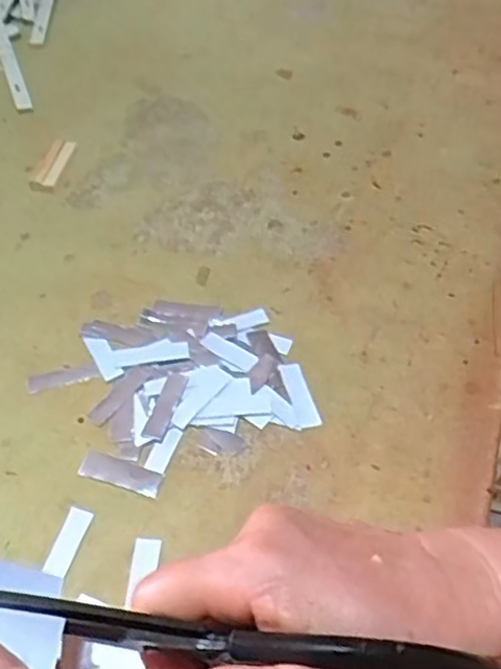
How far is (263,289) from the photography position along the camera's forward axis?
0.482 meters

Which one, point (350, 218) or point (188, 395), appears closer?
point (188, 395)

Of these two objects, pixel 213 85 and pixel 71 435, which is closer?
pixel 71 435

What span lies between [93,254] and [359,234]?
0.194 meters

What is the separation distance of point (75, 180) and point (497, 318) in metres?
0.341

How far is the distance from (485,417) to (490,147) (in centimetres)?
27.8

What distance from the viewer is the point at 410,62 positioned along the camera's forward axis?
0.690 metres

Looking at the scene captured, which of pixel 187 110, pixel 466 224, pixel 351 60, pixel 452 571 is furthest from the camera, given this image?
pixel 351 60

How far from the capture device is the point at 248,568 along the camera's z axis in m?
0.226

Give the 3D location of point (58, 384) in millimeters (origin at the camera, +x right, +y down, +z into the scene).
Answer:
(-117, 30, 427)

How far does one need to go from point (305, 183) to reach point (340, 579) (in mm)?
392

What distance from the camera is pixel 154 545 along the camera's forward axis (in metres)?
0.356

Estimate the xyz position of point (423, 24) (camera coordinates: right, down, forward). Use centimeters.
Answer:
(17.8, -31.9, 73.8)

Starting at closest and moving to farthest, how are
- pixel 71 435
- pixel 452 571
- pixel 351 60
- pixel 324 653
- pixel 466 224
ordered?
1. pixel 324 653
2. pixel 452 571
3. pixel 71 435
4. pixel 466 224
5. pixel 351 60

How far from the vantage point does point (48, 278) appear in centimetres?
49.2

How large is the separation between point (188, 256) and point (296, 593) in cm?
32.3

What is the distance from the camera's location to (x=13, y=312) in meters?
0.470

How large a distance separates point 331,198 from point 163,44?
0.302 metres

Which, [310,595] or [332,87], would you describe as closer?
[310,595]

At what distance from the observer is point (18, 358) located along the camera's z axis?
1.454 feet

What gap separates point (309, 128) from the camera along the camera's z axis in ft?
2.026

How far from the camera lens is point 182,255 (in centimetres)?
50.8

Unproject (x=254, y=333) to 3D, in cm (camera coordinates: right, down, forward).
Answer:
(0.2, 0.0, 45.5)
